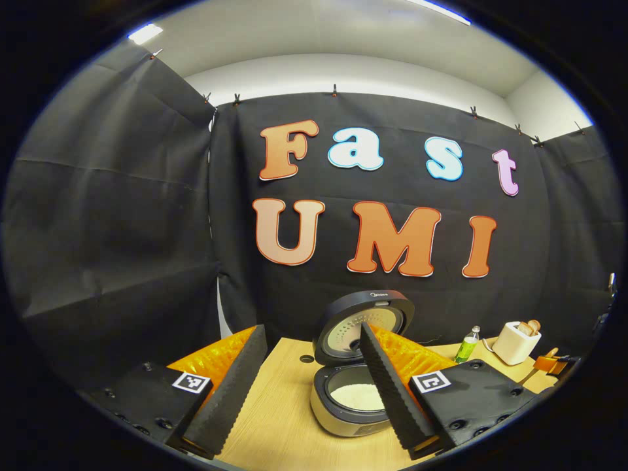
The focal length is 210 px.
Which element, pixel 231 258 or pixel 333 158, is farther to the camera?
pixel 231 258

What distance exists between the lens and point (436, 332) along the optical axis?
29.90 inches

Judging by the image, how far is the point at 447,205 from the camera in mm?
751

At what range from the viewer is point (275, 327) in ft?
3.34

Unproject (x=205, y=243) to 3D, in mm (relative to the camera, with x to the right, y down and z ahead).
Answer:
(-533, 44, 932)

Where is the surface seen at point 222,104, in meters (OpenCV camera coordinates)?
(-0.539, -0.888, 0.929)

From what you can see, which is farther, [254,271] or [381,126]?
[254,271]

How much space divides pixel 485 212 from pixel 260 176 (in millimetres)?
1071

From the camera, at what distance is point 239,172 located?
979 millimetres

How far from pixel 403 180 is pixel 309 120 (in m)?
0.55

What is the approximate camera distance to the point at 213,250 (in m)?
0.99

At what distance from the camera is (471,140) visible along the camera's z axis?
27.83 inches

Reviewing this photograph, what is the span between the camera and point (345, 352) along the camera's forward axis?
1.438 ft

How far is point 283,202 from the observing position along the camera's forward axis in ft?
2.95

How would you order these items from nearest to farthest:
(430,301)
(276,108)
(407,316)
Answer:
1. (407,316)
2. (430,301)
3. (276,108)

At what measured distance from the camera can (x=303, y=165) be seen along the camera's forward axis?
873 millimetres

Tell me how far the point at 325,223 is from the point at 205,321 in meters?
0.79

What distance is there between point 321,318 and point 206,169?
3.221 feet

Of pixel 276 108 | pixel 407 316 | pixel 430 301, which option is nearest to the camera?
pixel 407 316

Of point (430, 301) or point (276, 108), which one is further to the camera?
point (276, 108)

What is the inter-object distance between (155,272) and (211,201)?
527 millimetres

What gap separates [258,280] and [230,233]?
0.31m

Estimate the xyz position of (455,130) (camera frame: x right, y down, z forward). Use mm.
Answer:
(695, -586, 724)
